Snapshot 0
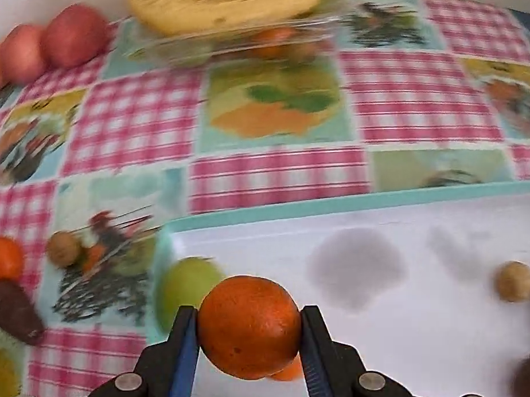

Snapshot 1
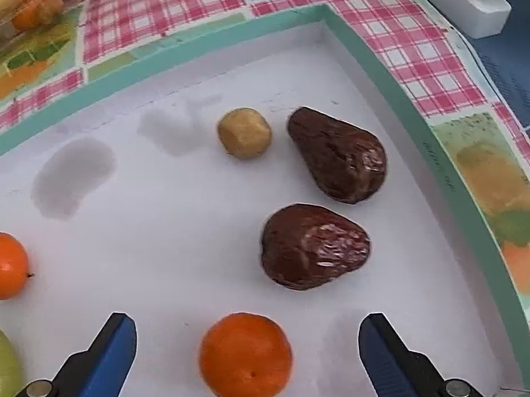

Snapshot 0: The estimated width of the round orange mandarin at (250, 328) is 3.3 cm.
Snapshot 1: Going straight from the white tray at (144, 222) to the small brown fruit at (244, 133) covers 6.6 cm.
